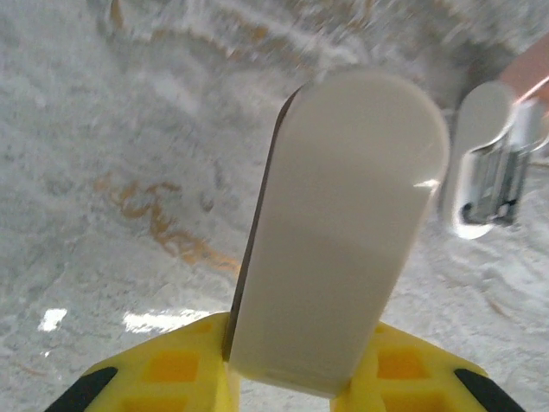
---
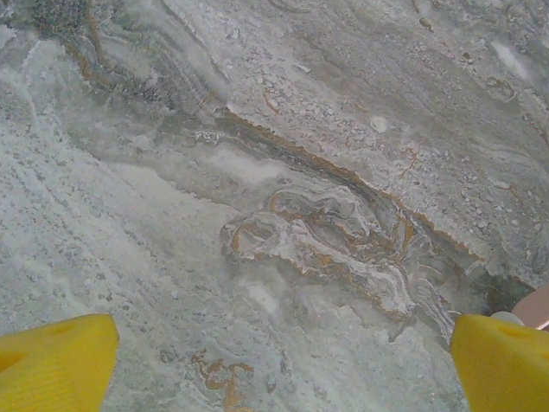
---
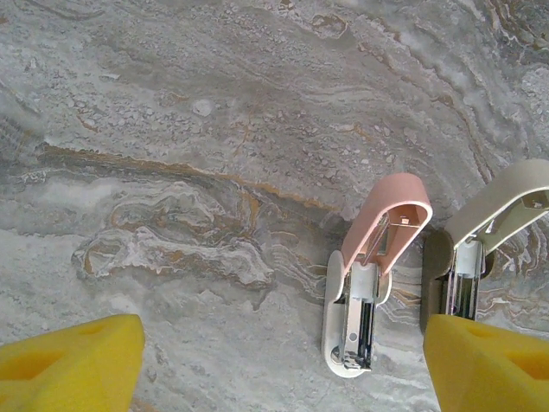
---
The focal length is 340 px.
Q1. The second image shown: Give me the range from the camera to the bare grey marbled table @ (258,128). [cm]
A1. 17.8 cm

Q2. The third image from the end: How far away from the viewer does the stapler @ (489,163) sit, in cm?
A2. 13.6 cm

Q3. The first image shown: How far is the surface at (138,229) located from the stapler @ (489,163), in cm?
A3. 13.9 cm

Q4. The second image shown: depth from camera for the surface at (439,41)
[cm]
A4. 21.5 cm

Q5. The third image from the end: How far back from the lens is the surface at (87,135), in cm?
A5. 11.0 cm

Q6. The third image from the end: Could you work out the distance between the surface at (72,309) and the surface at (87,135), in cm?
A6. 6.0 cm

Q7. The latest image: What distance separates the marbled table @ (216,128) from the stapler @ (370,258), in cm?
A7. 11.1 cm

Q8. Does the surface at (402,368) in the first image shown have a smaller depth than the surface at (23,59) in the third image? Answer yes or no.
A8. yes

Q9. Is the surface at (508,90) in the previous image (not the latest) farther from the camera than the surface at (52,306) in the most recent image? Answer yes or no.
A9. yes

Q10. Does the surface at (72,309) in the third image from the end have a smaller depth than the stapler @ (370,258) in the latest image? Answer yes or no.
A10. yes

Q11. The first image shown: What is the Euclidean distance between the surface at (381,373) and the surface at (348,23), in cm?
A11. 12.0 cm

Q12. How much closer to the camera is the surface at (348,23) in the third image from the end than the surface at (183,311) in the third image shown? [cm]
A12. 5.3 cm

